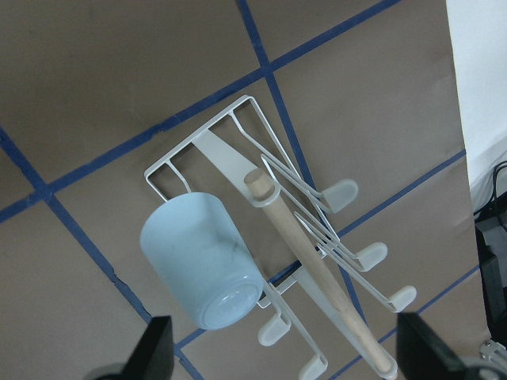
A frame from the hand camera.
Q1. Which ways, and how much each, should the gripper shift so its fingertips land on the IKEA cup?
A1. 51 mm left, 15 mm up, 73 mm forward

